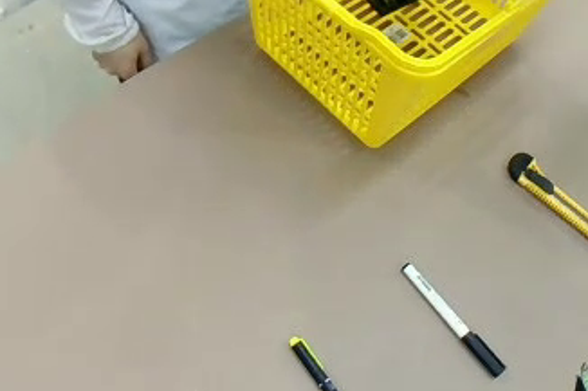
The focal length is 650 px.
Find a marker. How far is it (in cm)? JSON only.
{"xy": [464, 334], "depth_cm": 59.4}
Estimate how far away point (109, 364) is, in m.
0.53
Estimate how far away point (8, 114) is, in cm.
162.0
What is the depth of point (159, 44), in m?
0.92
